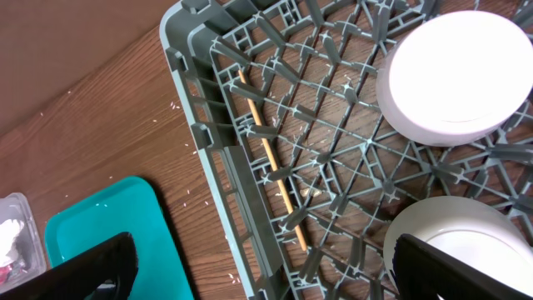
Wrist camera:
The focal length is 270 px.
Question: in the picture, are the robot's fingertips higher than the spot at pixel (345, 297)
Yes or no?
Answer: yes

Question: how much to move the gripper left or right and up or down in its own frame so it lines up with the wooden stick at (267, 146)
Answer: 0.003m right; 0.066m down

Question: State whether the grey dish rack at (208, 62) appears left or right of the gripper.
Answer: left

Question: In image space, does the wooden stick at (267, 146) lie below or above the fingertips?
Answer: above

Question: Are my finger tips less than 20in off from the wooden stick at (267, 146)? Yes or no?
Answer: yes

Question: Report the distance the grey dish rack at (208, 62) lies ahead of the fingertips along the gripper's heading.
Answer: 0.315m

